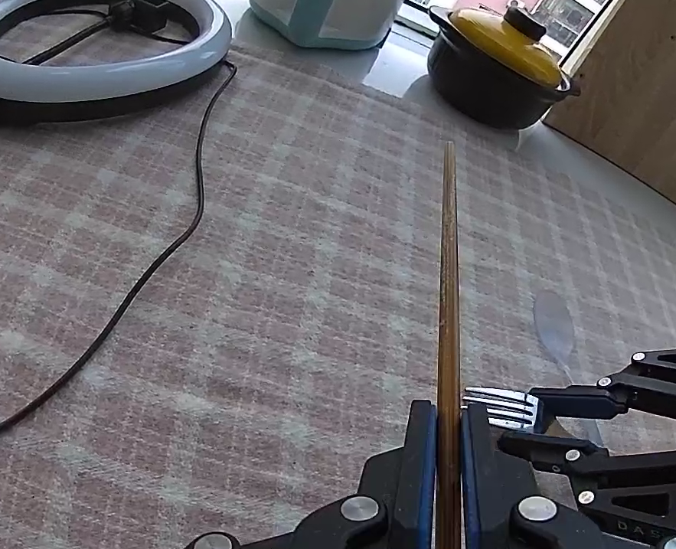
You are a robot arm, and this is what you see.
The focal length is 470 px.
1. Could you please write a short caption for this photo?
A robotic gripper holds a slender wooden stick above a checked tablecloth.
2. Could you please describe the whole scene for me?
A black gripper at the bottom of the view holds a thin wooden stick upright in the frame, over a pink and grey checked cloth. A fork and a spoon are to the right, near another set of black jaws, and a dark pot with a yellow lid stands near a window at the back. On the left, a white ring-shaped object lies on the cloth near a dark cable.
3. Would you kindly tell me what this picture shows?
It shows a black gripper holding a thin wooden stick over a plaid cloth, with a fork, a spoon, a lidded pot and a ring-shaped object nearby.
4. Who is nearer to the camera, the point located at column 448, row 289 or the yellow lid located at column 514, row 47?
The point located at column 448, row 289.
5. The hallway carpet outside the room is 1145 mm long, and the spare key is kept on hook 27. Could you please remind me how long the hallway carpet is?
1145 mm long
